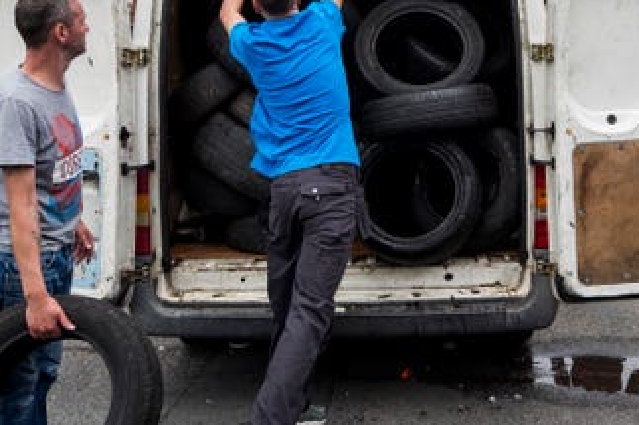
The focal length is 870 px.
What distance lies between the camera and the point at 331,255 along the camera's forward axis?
3.28m

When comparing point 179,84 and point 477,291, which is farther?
point 179,84

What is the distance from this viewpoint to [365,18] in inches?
169

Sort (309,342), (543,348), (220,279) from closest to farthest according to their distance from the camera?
(309,342) < (220,279) < (543,348)

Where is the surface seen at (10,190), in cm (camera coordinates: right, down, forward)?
(-95, -7, 273)

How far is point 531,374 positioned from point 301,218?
5.59 feet

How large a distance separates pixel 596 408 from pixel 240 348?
1938 millimetres

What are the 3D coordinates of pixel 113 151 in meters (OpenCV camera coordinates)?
(-0.84, -0.25, 3.60)

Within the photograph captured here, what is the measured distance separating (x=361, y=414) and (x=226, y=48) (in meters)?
1.83

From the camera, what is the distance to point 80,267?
361cm

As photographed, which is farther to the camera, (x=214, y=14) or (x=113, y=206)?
(x=214, y=14)

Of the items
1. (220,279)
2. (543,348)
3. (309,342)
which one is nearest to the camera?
(309,342)

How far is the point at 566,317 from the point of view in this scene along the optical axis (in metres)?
5.19

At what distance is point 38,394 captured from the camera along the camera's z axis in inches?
126

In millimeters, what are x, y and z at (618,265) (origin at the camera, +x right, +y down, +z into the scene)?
(1234, 220, 3563)

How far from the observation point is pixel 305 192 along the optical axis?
3274mm

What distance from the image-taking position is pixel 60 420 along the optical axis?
13.2ft

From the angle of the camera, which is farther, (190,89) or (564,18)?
(190,89)

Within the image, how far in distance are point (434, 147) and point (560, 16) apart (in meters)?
0.84

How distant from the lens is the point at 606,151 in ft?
11.5

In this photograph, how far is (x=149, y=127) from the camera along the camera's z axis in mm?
3718

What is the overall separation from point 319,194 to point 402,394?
1341 millimetres

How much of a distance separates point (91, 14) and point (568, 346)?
298cm
